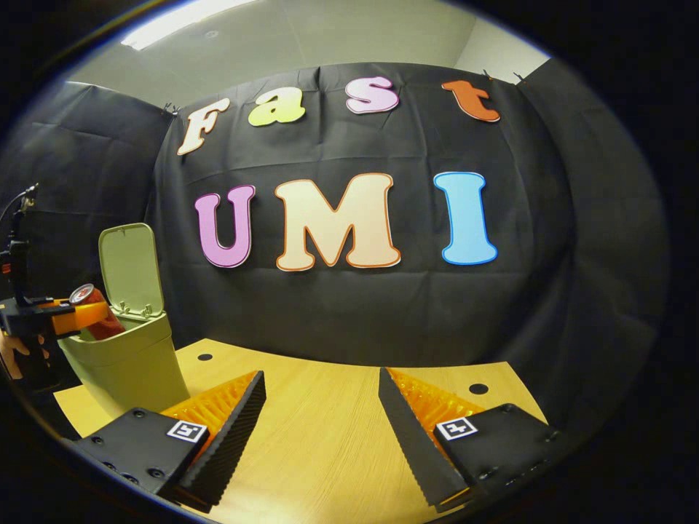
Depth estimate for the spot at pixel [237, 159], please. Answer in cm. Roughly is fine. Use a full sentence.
The spot at pixel [237, 159] has a depth from the camera of 72 cm.
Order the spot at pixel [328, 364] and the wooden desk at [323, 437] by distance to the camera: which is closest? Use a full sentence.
In the comparison between the spot at pixel [328, 364] and the wooden desk at [323, 437], the closer to the camera is the wooden desk at [323, 437].
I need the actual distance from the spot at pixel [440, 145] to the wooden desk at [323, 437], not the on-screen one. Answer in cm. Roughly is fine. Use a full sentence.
In the real scene, the spot at pixel [440, 145] and the wooden desk at [323, 437] are separated by 94 cm, point to point.
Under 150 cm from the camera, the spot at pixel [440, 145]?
yes
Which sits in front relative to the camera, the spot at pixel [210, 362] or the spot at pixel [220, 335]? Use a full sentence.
The spot at pixel [210, 362] and the spot at pixel [220, 335] differ in depth, and the closer of them is the spot at pixel [210, 362].
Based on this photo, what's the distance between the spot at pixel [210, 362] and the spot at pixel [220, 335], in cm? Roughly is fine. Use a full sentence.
The estimated distance from the spot at pixel [220, 335] to the spot at pixel [210, 362] is 18 cm.
